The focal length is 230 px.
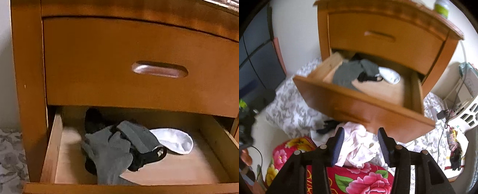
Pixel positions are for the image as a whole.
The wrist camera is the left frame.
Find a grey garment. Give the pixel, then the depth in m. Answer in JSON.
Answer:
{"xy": [108, 156], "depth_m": 0.341}

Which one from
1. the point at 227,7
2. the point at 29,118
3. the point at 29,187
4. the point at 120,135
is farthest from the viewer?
the point at 120,135

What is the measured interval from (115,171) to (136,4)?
25.5 centimetres

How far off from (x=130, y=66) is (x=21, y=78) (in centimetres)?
17.3

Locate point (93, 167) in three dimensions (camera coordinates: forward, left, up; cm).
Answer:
(35.8, 4.2, -11.7)

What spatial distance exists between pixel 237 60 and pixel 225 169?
8.48 inches

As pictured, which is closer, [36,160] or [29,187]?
[29,187]

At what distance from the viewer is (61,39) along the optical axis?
1.076ft

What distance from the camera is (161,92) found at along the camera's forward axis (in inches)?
15.16

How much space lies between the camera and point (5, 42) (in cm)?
66.1

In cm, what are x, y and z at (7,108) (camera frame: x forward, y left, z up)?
(74.6, 40.3, -3.2)

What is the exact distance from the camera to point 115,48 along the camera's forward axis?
0.345 metres

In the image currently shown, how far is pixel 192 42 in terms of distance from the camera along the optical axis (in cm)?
35.6

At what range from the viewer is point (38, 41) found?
1.044ft

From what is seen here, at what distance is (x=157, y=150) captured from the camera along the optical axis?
42.7 centimetres

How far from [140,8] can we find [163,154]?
274 millimetres

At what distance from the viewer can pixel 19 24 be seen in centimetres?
30.2
